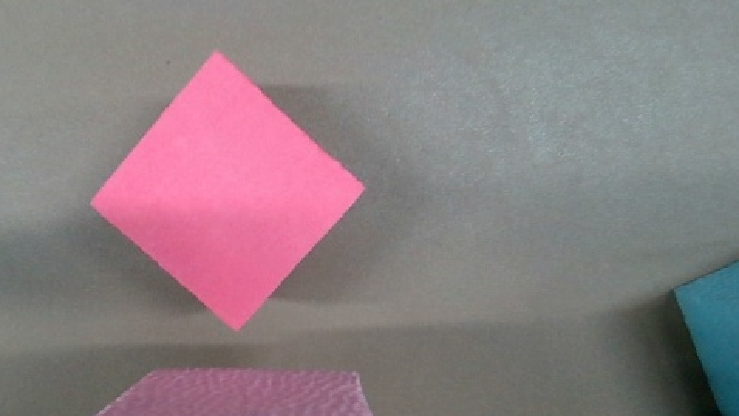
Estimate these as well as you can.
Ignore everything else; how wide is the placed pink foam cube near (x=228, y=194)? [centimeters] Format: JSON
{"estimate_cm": 5.8}
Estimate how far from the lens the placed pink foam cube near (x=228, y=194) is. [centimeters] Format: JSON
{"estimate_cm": 17.6}
